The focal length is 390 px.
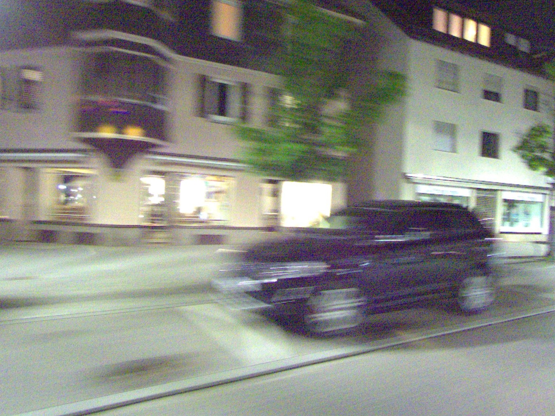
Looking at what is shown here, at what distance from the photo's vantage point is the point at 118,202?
12667mm

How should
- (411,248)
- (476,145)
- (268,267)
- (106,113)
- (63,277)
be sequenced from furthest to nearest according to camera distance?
1. (476,145)
2. (106,113)
3. (63,277)
4. (411,248)
5. (268,267)

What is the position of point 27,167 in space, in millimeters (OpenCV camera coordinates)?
(-9437, -1460, 14115)

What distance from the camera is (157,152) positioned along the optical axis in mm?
12941

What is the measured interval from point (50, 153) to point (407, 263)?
1221 cm

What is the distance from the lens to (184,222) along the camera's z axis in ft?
44.8

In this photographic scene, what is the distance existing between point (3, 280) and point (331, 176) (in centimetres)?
616

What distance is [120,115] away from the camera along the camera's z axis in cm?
1187

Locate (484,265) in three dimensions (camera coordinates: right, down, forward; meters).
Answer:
(3.32, 0.90, 6.35)

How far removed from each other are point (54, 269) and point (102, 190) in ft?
19.3

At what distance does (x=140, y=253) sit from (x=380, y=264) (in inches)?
273

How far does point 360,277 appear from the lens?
4.79 m

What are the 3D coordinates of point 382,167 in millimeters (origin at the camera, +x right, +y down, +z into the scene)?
(5237, -1911, 19537)

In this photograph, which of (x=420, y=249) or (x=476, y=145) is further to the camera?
(x=476, y=145)

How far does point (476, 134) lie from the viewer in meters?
20.9

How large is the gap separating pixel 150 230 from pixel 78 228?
7.81 feet

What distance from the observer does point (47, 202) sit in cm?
1321

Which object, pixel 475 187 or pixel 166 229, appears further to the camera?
pixel 475 187

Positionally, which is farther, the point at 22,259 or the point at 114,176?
the point at 114,176

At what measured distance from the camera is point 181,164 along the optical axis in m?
13.6

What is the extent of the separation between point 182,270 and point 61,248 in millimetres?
4601

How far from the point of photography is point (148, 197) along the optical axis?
44.7 feet

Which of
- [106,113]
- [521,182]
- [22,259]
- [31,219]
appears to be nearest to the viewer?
[22,259]
